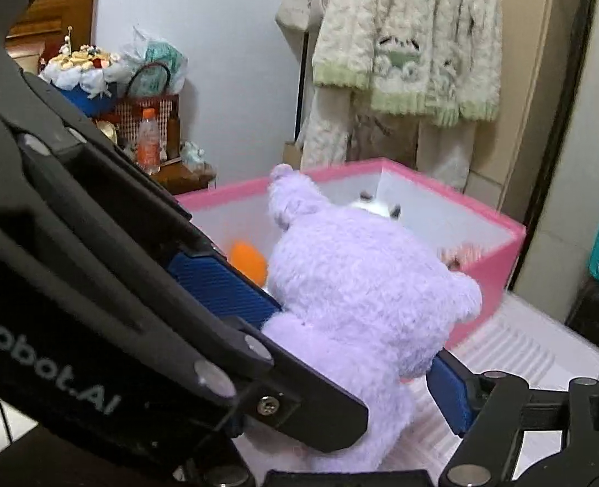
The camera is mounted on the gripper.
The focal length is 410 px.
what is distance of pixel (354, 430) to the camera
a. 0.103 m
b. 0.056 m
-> a
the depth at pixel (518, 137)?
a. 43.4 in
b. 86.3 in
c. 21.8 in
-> a
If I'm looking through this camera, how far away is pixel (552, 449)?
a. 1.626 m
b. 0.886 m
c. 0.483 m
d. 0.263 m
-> d
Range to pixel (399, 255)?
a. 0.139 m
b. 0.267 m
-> a
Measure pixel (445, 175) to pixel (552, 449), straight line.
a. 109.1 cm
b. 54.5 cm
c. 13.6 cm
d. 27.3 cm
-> a
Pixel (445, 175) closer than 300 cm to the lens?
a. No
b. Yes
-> b
